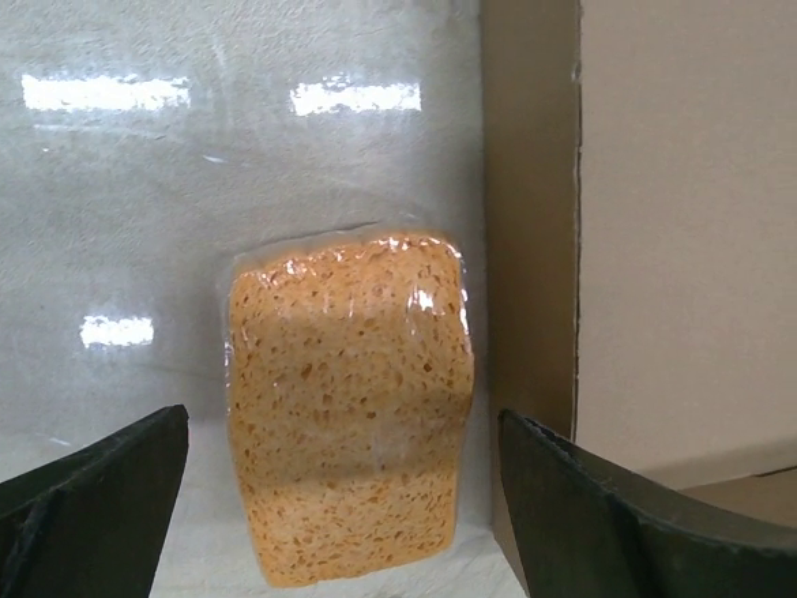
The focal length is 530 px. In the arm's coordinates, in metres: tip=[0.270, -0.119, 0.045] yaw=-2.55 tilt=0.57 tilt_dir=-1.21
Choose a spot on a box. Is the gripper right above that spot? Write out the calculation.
Box: pixel (641, 126)
Going straight down, the gripper lands at: (338, 411)
Error right in the picture ≈ 0.103 m
Error up in the picture ≈ 0.082 m
Picture right, in the arm's axes = (cos(yaw), sin(yaw)) = (cos(-2.55), sin(-2.55)) = (-0.830, -0.558)
Picture up, in the arm's axes = (-sin(yaw), cos(yaw)) = (0.558, -0.830)
Move = error right × picture right + error up × picture up = 0.103 × (-0.830, -0.558) + 0.082 × (0.558, -0.830) = (-0.040, -0.126) m
New position = tip + move = (0.270, -0.119) + (-0.040, -0.126) = (0.230, -0.245) m
Length of the move = √((-0.040)² + (-0.126)²) = 0.132 m
Lined up (within 0.02 m)? 0.132 ≥ 0.02, so no
